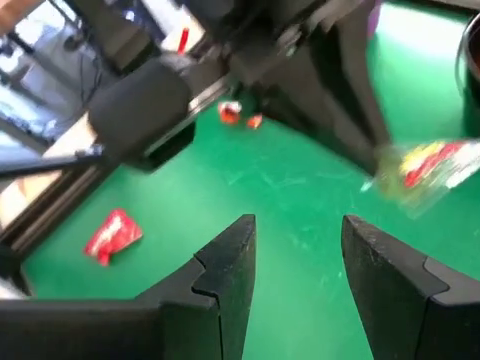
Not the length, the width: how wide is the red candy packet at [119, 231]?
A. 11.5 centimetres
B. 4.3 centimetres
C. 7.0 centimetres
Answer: C
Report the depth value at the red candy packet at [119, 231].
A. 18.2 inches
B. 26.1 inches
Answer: A
